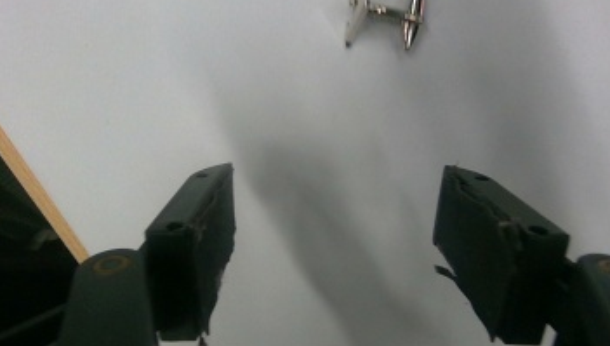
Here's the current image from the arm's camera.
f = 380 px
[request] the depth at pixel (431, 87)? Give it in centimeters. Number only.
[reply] 12.2
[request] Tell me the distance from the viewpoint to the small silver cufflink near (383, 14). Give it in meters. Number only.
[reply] 0.118
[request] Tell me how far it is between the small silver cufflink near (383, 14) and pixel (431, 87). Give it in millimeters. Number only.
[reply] 28
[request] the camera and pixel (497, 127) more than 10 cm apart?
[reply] yes
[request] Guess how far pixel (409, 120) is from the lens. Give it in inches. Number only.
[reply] 4.9
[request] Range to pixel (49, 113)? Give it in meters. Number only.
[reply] 0.127
